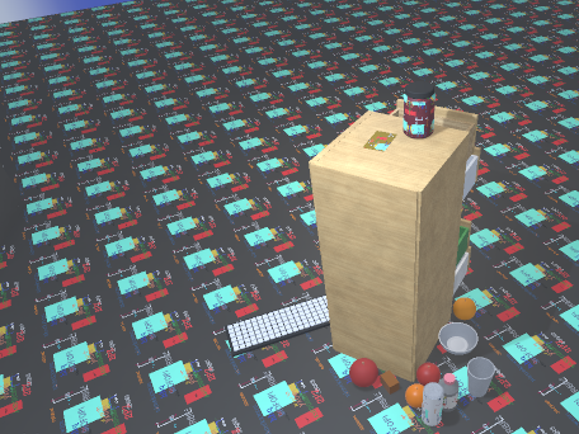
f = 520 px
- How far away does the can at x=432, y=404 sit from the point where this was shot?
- Maybe 1.26 m.
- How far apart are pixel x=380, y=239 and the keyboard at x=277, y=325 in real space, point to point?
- I get 0.62 m.
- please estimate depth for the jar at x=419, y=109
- That's 1.18 m.
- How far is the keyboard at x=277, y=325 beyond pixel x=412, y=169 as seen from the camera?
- About 0.55 m.
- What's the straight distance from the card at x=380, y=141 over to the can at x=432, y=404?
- Looks like 0.67 m.
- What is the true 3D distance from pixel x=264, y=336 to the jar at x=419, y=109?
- Roughly 0.86 m in a straight line.
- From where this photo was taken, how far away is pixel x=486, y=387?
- Somewhere near 1.34 m.
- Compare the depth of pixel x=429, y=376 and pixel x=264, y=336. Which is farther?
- Pixel x=264, y=336, it's more distant.
